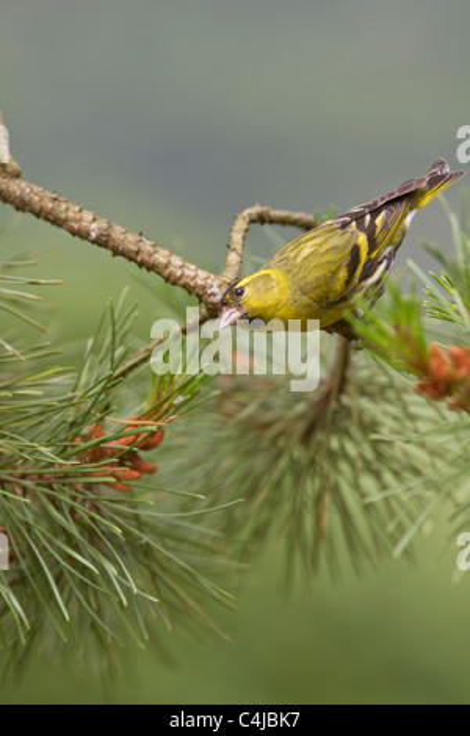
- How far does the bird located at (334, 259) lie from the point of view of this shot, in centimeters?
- 50.5 cm
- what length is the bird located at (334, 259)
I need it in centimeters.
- 11.5 cm
